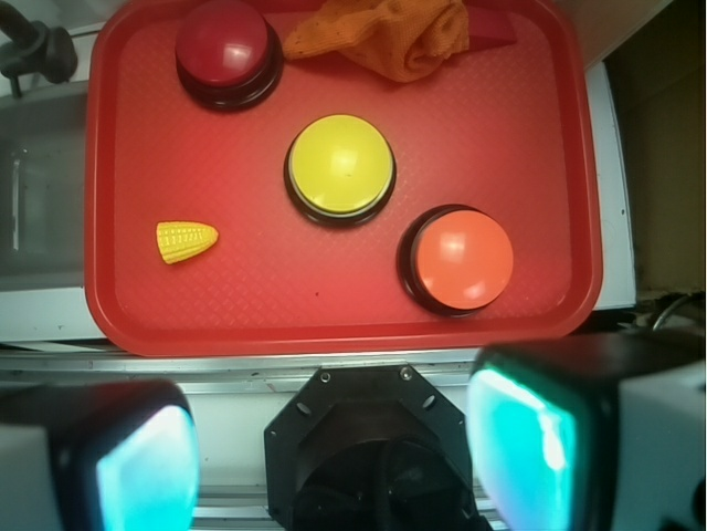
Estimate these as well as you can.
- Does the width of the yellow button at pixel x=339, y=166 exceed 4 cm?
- Yes.
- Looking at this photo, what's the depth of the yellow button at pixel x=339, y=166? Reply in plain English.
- That's 25.7 cm.
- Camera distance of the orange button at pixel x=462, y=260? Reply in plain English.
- Roughly 25.8 cm.
